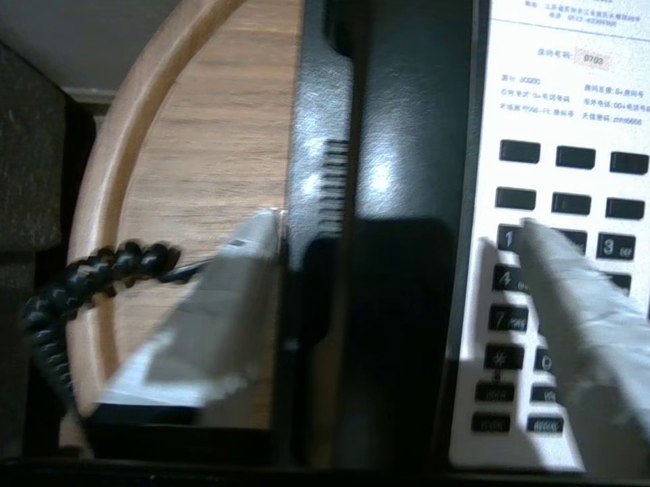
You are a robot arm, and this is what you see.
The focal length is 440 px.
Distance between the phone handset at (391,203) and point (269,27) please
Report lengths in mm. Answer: 111 millimetres
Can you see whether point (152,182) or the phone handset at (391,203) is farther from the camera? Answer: point (152,182)
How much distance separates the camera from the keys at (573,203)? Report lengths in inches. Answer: 6.8 inches
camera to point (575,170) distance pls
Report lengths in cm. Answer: 17.3 centimetres
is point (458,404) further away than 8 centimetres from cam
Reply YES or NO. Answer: YES
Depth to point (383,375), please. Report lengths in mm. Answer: 114 millimetres
